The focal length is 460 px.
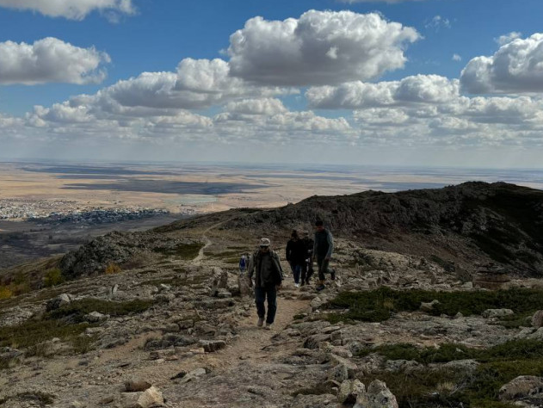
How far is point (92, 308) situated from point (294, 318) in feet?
41.3

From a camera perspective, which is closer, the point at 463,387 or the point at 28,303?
the point at 463,387

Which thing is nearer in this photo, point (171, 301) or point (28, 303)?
point (171, 301)

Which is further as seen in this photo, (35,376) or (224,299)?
(224,299)

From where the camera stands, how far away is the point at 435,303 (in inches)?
920

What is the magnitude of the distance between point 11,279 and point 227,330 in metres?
60.8

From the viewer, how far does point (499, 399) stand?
35.4 ft

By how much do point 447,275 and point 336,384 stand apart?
30814mm

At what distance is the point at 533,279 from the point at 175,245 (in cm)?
4184

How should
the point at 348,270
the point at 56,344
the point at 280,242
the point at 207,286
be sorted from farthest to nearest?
the point at 280,242, the point at 348,270, the point at 207,286, the point at 56,344

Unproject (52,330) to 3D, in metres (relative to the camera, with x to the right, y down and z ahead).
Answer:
(-11.33, 6.62, 22.77)

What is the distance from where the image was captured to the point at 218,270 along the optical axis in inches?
1501

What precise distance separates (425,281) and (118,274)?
84.3ft

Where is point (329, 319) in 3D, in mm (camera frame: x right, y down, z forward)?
(2422, 5105, 20816)

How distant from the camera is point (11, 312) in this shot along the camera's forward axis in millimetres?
29407

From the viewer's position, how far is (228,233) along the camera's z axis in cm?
7852

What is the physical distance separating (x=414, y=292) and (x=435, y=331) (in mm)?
7341

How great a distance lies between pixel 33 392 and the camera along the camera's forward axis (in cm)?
1328

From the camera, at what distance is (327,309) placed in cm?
2345

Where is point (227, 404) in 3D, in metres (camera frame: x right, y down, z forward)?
(-1.13, 4.96, 11.51)

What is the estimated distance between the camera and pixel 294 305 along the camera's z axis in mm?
25489

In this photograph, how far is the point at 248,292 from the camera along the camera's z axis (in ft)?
93.2

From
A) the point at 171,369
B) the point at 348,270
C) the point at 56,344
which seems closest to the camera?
the point at 171,369
